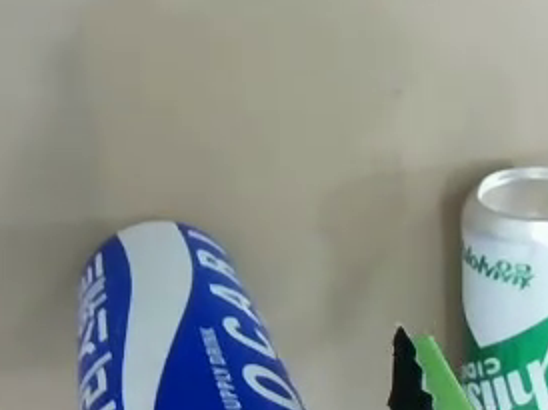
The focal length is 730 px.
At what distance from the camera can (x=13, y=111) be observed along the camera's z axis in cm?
20.1

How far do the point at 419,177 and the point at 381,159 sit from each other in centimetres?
1.6

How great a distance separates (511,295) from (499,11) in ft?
0.302

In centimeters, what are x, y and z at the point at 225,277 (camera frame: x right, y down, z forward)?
(-1.3, 1.9, 19.4)

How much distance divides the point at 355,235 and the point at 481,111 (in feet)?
0.197

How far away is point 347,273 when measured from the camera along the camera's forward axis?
24.6 centimetres

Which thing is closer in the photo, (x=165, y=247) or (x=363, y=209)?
(x=165, y=247)

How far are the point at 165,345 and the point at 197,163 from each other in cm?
7.9

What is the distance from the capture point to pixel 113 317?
0.566 feet

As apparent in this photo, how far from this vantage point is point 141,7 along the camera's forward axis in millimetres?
201

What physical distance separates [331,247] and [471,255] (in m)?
0.047

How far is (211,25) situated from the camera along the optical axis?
0.208 m

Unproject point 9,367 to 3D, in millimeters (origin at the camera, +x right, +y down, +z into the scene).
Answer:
(-87, 55, 227)

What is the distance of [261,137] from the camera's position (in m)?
0.223

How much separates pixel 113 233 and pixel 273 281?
56 mm

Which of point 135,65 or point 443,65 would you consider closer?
point 135,65

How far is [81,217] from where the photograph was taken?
0.710 ft

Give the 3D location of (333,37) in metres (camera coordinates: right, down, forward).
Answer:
(0.019, -0.051, 0.218)

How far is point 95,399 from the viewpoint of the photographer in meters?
0.147

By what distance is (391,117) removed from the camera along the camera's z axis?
23.2 cm

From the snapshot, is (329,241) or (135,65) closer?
(135,65)
